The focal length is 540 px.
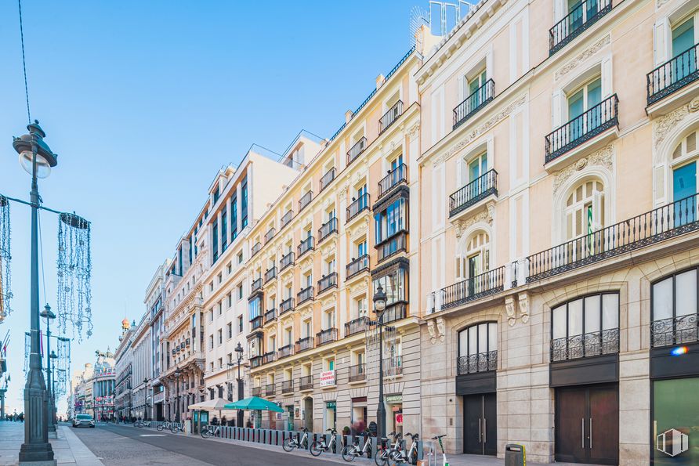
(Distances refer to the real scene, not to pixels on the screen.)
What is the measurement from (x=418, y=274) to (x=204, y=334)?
40943 mm

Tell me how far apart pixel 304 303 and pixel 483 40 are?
19.6 metres

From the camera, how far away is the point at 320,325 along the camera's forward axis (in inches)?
1287

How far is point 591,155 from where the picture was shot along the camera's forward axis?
1605cm

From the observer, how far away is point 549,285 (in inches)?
650

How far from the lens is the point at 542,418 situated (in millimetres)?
16297

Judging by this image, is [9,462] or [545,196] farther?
[545,196]

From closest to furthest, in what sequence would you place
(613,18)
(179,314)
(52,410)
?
(613,18) < (52,410) < (179,314)

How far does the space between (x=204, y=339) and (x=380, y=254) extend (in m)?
38.3

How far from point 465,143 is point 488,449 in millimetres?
11487

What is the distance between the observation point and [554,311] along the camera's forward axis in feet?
54.6

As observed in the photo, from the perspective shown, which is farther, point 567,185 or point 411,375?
point 411,375

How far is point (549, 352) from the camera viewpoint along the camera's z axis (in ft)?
54.0

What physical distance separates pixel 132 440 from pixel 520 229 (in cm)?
2552

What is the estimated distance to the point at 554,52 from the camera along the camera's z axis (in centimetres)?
1761

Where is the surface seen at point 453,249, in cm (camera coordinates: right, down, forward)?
(417, 66, 2164)

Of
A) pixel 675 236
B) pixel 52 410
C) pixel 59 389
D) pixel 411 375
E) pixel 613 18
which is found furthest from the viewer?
pixel 59 389

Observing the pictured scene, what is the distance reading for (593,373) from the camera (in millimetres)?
14820

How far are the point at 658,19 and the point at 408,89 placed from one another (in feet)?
42.1

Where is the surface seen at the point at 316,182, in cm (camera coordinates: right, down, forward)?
(-219, -330, 3541)

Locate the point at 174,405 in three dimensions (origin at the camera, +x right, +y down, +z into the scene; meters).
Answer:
(-23.76, 23.39, 73.06)

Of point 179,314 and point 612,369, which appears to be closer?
point 612,369

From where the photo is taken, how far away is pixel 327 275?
105 feet
